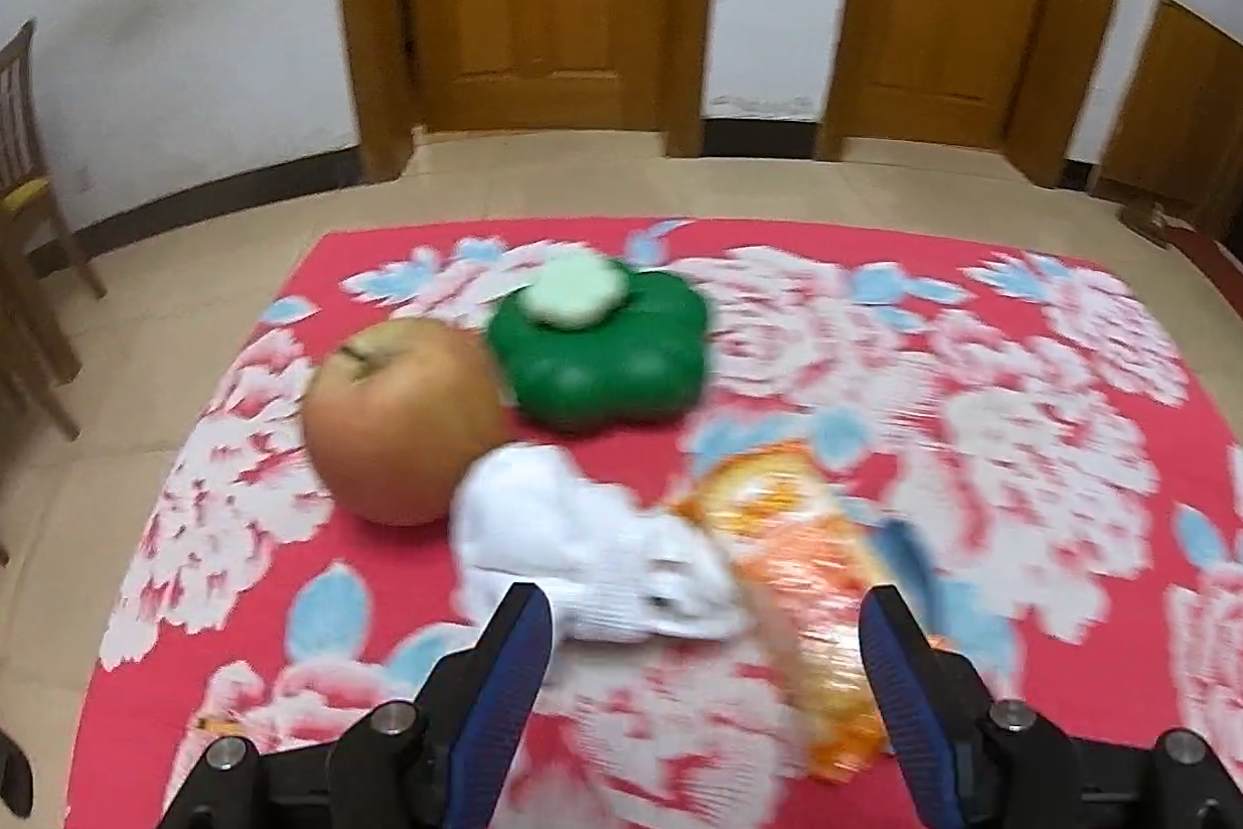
In a left-right mirrored copy of the photo, which side of the orange snack packet at (806, 567) is the apple at (404, 408) on, right or left?
=> right
From the camera's view, which way should the apple at (404, 408) be slid if it is meant to get closer to the orange snack packet at (806, 567) sideways: left or right?
=> right
